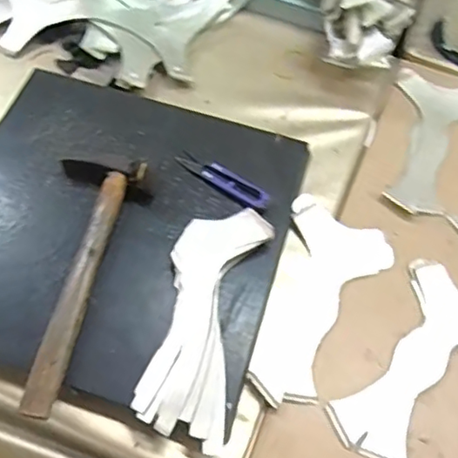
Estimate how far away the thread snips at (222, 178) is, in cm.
55.2
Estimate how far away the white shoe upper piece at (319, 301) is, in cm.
51.4
